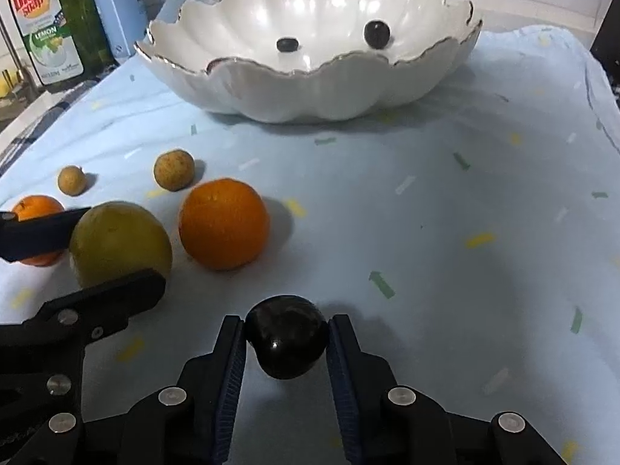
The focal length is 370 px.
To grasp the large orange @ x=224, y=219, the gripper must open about 0.042 meters.
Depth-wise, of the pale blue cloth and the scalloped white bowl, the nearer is the pale blue cloth.
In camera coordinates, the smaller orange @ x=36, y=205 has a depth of 0.189 meters.
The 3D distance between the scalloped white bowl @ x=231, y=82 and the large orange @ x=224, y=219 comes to 0.087 meters.
